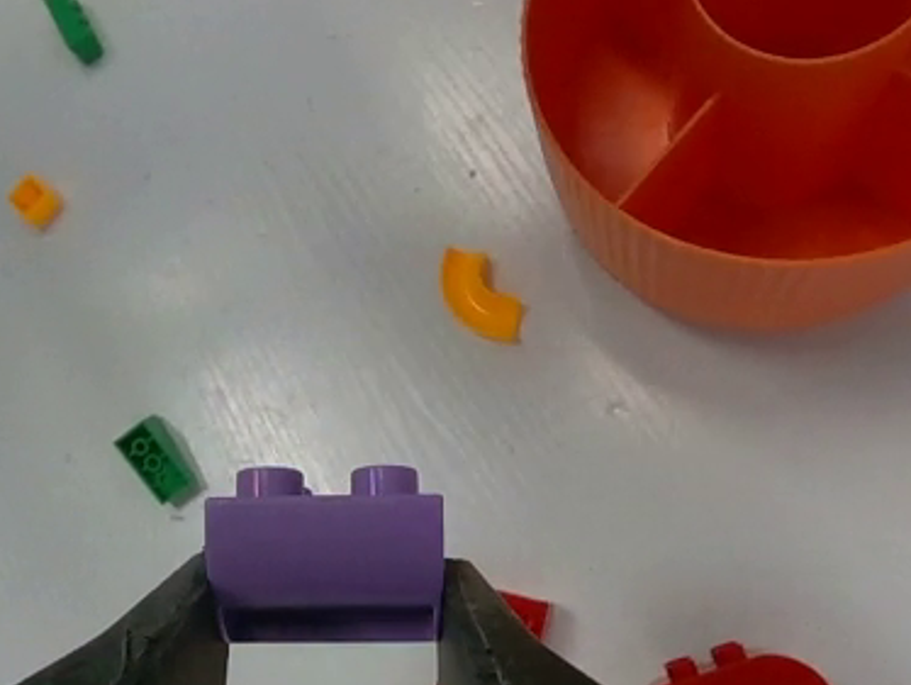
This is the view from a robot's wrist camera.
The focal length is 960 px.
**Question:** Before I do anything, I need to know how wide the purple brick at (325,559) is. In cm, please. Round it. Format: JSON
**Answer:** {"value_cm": 3}

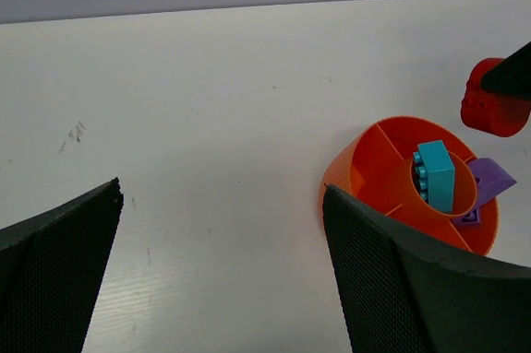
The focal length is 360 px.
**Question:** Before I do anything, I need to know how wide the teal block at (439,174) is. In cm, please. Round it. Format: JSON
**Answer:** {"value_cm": 3}

